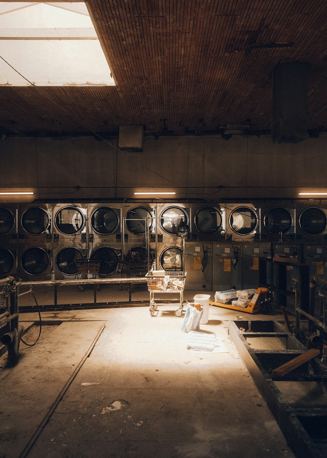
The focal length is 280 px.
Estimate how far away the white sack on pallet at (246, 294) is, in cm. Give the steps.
Edge pixels: (236, 293), (256, 291)
True span ~ 37.7 cm
Apparent span = sqrt((256 - 236)**2 + (293 - 291)**2) = 20 px
Depth = focal length * true span / apparent span = 280 * 37.7 / 20 = 527.8 cm
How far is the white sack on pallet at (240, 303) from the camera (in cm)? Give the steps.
Edge pixels: (231, 302), (248, 304)
True span ~ 33.0 cm
Apparent span = sqrt((248 - 231)**2 + (304 - 302)**2) = 17 px
Depth = focal length * true span / apparent span = 280 * 33.0 / 17 = 543.5 cm
